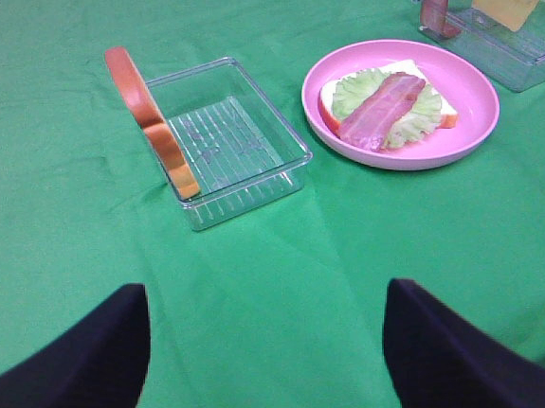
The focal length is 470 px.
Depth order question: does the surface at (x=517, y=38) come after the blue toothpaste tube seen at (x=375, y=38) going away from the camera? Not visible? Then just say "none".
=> none
